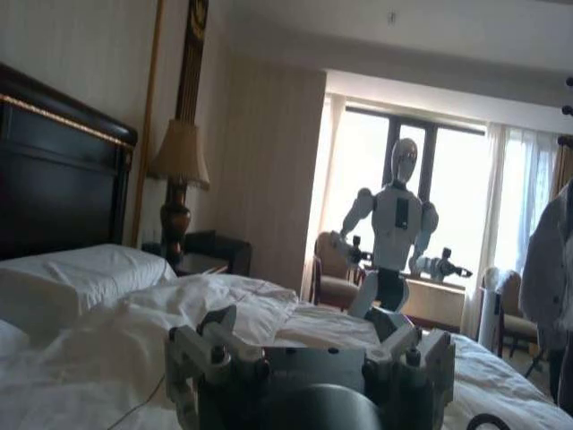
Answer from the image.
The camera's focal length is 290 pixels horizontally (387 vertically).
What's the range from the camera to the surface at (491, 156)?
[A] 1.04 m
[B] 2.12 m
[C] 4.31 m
[C] 4.31 m
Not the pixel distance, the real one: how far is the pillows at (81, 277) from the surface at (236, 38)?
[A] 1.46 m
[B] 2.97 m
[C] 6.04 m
[B] 2.97 m
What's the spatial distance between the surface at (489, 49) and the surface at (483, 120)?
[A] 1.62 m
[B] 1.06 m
[A] 1.62 m
